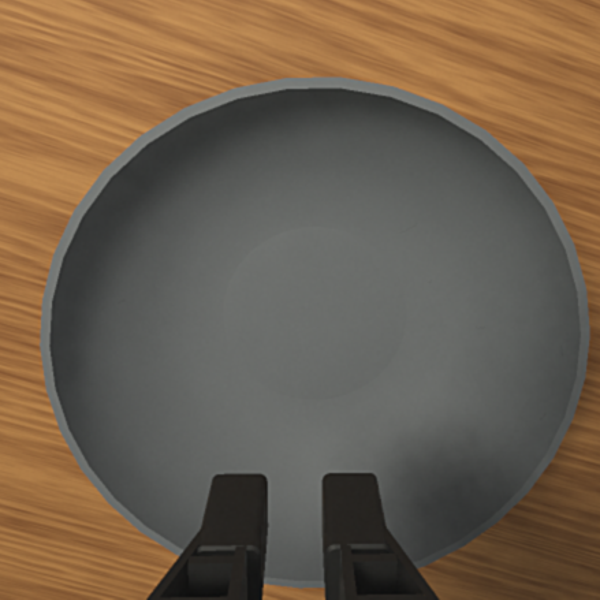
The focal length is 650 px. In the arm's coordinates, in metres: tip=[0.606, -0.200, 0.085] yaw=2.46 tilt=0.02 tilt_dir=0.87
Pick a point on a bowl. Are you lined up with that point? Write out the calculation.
Bowl: pixel (316, 319)
Spot straight below the gripper: (298, 305)
Offset right in the picture ≈ 0.007 m
Offset up in the picture ≈ -0.006 m
Picture right, in the arm's axes = (cos(yaw), sin(yaw)) = (cos(2.46), sin(2.46)) = (-0.777, 0.630)
Picture up, in the arm's axes = (-sin(yaw), cos(yaw)) = (-0.630, -0.777)
Move = offset right × picture right + offset up × picture up = 0.007 × (-0.777, 0.630) + (-0.006) × (-0.630, -0.777) = (-0.002, 0.009) m
New position = tip + move = (0.606, -0.200) + (-0.002, 0.009) = (0.604, -0.191) m
Length of the move = √((-0.002)² + 0.009²) = 0.009 m
Lined up (within 0.02 m)? 0.009 < 0.02, so yes
